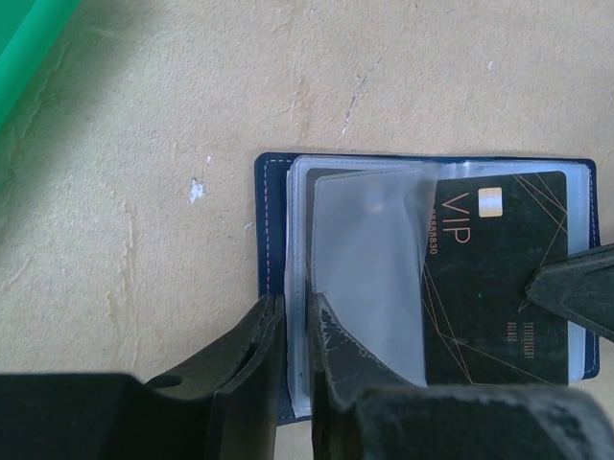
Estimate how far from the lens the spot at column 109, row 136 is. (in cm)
The spot at column 109, row 136 sits about 14.5 cm away.
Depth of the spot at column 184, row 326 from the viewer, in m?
The spot at column 184, row 326 sits about 0.151 m away.
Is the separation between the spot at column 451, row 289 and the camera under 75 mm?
No
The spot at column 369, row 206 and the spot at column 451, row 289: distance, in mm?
~48 mm
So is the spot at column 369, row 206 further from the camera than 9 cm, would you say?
Yes
